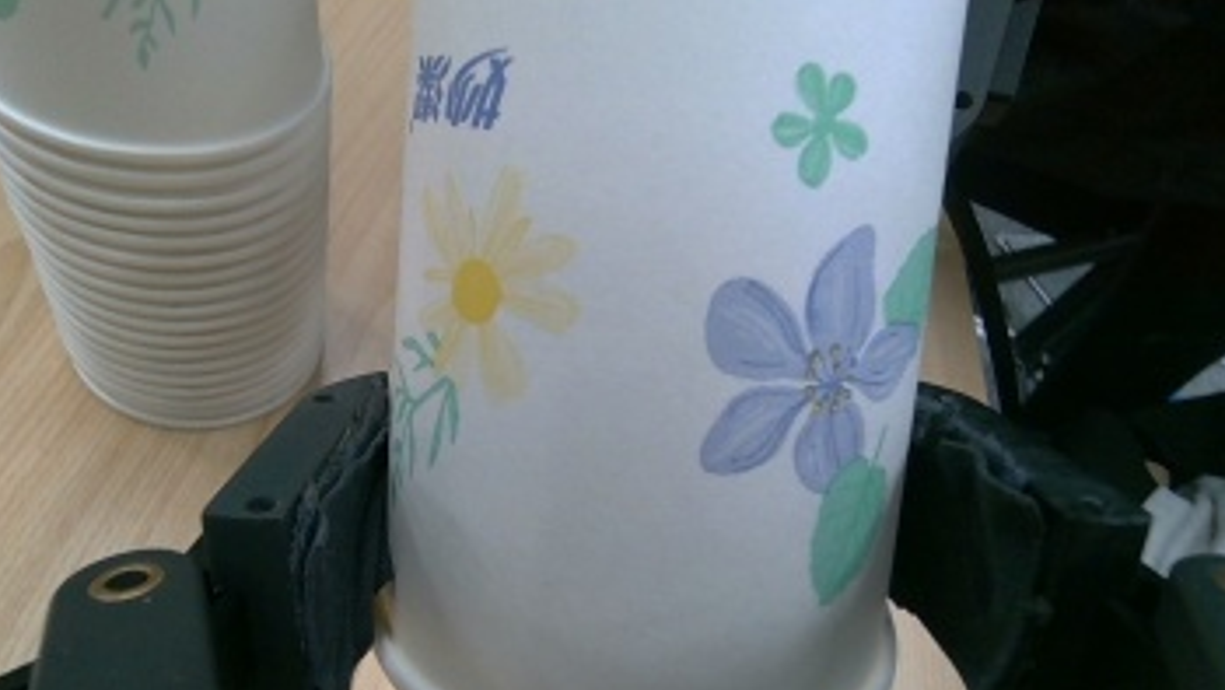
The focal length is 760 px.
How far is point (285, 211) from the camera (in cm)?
17.1
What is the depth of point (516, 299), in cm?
7.1
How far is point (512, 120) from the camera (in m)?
0.067
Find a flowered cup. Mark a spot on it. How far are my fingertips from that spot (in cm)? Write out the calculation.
Where the fingertips would meet: pixel (621, 460), depth: about 11.2 cm
Flowered cup: pixel (673, 169), depth: about 6.5 cm
Ahead = object depth - fingertip depth = 6.5 - 11.2 = -4.7 cm
Right of the fingertips: about 0.0 cm
Down from the fingertips: about -2.8 cm
Total distance = sqrt(ahead^2 + right^2 + down^2) = sqrt((-4.7)^2 + 0.0^2 + (-2.8)^2) = 5.5 cm
